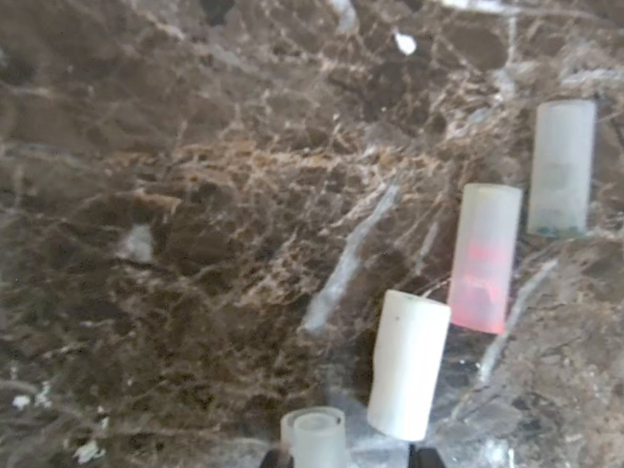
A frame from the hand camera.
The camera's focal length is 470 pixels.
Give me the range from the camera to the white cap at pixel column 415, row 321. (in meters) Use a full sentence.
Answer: The distance between the lens and the white cap at pixel column 415, row 321 is 0.115 meters.
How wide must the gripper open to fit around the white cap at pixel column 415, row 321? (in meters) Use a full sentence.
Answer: A gripper closing on the white cap at pixel column 415, row 321 needs an opening of about 0.016 meters.
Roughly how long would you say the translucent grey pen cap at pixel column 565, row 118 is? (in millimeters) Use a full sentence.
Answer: Along its longest axis, the translucent grey pen cap at pixel column 565, row 118 measures 36 millimeters.
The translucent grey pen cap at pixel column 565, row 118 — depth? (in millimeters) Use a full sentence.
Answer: The distance from the camera to the translucent grey pen cap at pixel column 565, row 118 is 133 millimeters.
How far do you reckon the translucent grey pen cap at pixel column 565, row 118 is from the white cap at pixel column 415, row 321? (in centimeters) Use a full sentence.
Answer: distance from the translucent grey pen cap at pixel column 565, row 118 to the white cap at pixel column 415, row 321 is roughly 6.9 centimeters
